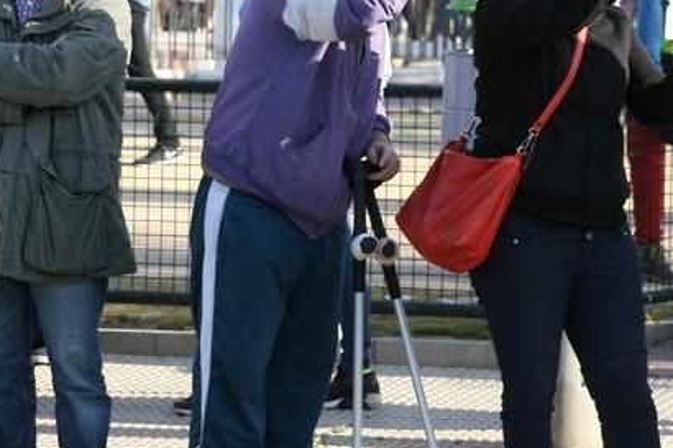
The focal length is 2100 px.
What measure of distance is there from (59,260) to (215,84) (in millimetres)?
3523

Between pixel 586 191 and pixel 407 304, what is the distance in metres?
4.52

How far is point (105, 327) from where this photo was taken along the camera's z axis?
10.4m

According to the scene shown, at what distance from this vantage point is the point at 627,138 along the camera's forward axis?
10.7 metres

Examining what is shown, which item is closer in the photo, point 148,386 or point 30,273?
point 30,273

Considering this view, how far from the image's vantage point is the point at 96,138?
6.78m

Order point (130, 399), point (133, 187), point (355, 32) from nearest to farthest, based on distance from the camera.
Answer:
point (355, 32) → point (130, 399) → point (133, 187)

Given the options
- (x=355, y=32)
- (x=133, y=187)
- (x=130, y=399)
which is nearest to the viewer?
(x=355, y=32)

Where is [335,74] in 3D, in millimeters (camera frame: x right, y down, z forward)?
(-2, -443, 6226)

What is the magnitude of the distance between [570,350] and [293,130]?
2.07 metres

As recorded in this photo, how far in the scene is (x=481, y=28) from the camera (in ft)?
20.0

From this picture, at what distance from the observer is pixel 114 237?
22.2 ft

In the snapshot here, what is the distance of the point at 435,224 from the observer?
6.16 m

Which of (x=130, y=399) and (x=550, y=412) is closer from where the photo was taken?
(x=550, y=412)

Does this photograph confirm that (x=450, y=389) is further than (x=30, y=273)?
Yes

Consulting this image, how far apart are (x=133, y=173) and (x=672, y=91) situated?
4.98 meters

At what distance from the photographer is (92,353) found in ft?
22.4

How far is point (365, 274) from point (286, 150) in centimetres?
65

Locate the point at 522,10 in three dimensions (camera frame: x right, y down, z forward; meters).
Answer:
(0.53, -0.60, 5.96)

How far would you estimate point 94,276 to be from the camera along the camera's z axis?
6754mm

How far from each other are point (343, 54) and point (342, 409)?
9.41 feet

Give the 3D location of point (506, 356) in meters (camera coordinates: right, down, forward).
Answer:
(0.50, 0.39, 6.19)

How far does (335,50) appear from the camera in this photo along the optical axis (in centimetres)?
623
